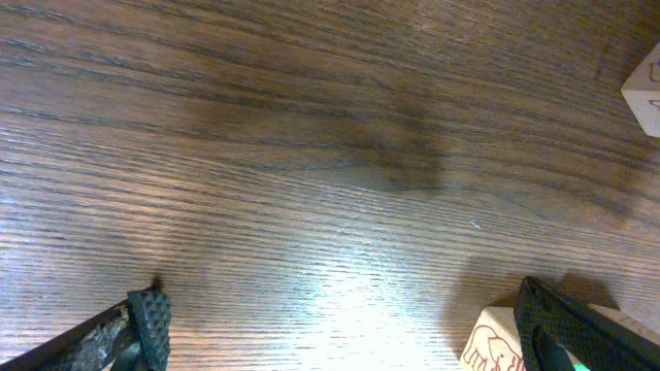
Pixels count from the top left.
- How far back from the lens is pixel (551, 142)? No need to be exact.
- 12 cm
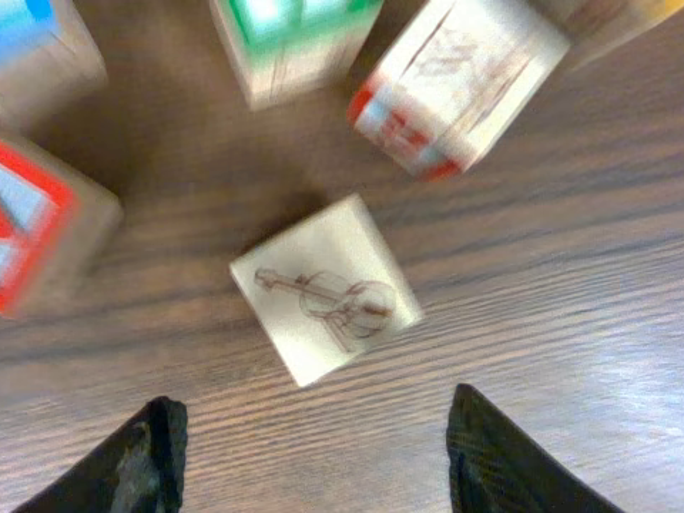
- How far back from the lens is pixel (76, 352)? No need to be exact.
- 12 cm
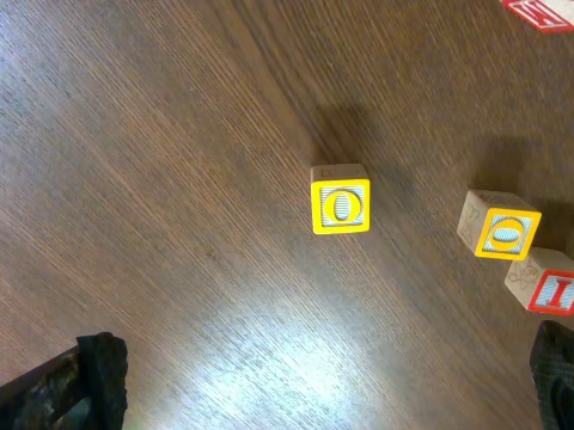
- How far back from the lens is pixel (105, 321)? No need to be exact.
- 28 cm
